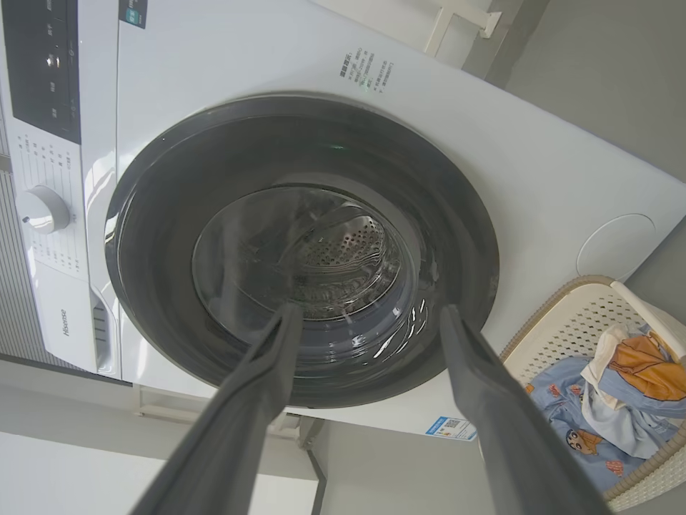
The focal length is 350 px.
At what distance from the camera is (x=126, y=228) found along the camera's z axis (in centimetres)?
39.8

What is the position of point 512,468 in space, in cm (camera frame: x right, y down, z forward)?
(3.0, 3.8, 5.8)

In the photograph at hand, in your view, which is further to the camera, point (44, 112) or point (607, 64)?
point (607, 64)

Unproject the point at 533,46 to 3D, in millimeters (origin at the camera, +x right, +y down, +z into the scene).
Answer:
(536, -595, 1000)

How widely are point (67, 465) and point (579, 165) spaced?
200.6 centimetres

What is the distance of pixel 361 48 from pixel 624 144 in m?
0.539

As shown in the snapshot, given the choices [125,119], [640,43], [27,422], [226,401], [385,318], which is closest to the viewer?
[226,401]

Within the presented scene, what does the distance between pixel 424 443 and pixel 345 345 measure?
1.854ft

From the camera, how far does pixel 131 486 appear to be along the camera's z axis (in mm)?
1449

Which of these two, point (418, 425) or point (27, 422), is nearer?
point (418, 425)

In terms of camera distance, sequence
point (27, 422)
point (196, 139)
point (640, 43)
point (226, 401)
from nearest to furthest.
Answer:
point (226, 401), point (196, 139), point (640, 43), point (27, 422)

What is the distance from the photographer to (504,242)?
45.8 centimetres

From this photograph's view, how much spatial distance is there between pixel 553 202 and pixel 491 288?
13.1 centimetres

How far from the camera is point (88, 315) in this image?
530mm

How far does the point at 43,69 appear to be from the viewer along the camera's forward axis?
1.211 feet

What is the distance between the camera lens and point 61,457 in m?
1.421

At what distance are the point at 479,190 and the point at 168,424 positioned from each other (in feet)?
6.663

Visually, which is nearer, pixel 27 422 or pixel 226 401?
pixel 226 401

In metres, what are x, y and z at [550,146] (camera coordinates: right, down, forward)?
(0.235, -0.125, 0.396)

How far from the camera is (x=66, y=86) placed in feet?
1.225

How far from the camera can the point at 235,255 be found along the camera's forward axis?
0.491m

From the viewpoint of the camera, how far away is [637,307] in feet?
1.104

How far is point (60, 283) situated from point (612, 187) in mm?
747
